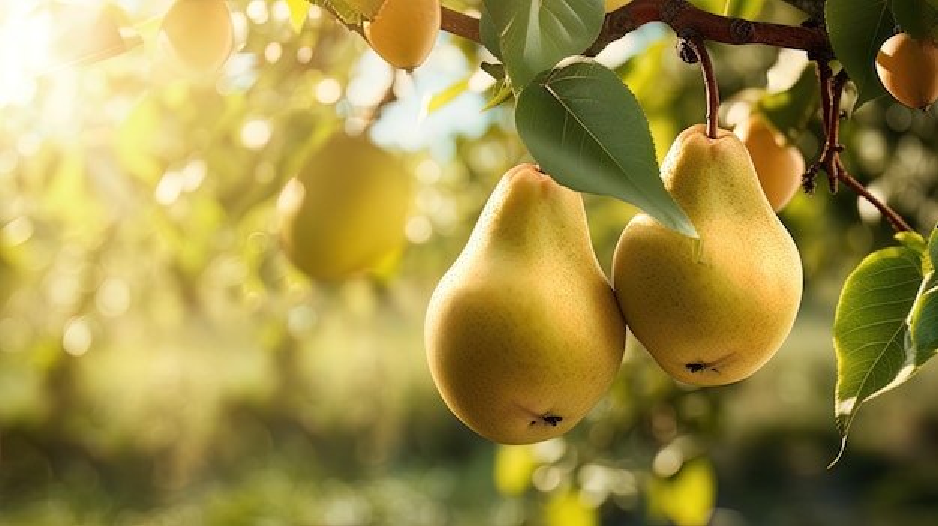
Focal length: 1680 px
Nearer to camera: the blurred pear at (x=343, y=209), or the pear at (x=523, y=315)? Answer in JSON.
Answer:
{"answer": "pear"}
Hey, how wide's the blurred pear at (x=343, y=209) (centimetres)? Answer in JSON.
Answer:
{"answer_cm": 7.4}
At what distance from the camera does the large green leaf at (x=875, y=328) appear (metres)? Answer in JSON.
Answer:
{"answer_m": 0.606}
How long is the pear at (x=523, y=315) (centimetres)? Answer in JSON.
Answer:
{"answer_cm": 10.0}
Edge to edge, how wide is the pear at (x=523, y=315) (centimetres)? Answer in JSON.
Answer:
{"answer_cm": 7.1}
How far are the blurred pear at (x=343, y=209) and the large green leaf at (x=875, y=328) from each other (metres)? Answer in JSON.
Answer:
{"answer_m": 0.329}
